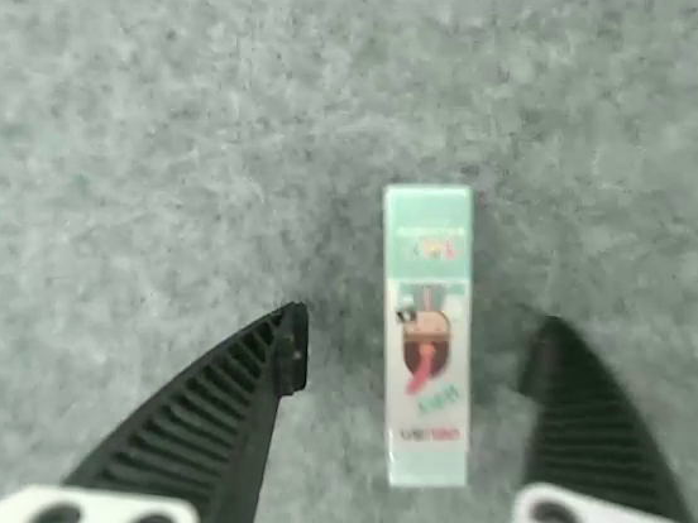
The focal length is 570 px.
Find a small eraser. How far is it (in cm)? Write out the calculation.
Position in the image: (428, 217)
Endpoints: (428, 185), (428, 485)
Apparent size = 485 − 185 = 300 px
Real size ≈ 6.3 cm
Depth = focal length × real size / apparent size = 570 × 6.3 / 300 = 12.0 cm
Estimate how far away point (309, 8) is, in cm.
11.9
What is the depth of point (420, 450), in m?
0.119
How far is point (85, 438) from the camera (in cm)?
13.3
